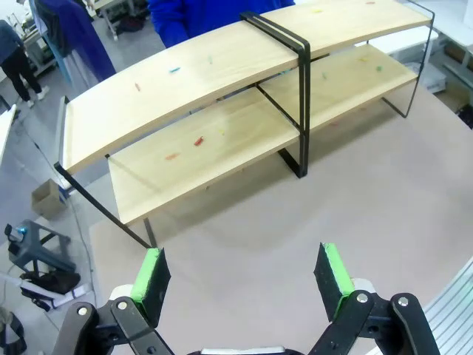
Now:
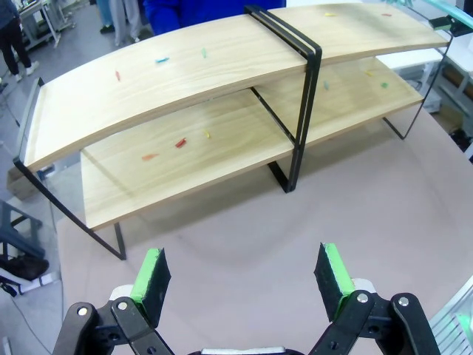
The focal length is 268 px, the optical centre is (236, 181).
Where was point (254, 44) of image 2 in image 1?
[252, 47]
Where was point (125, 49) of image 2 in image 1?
[142, 63]
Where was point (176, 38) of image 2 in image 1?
[183, 49]
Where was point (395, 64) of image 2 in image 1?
[391, 48]
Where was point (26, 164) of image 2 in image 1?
[65, 168]
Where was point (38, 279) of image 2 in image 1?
[71, 292]
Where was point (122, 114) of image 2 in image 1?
[146, 118]
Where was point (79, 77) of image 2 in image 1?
[102, 92]
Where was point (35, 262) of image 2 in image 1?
[67, 276]
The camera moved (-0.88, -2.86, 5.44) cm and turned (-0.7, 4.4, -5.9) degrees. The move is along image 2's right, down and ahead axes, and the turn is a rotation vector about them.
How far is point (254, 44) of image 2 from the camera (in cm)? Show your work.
Same point in image 1: (252, 47)
Lens distortion: too large to triangulate
Estimated depth ≈ 36.1 cm
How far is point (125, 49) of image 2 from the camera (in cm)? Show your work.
Same point in image 1: (142, 63)
Lens distortion: too large to triangulate
Estimated depth ≈ 38.6 cm
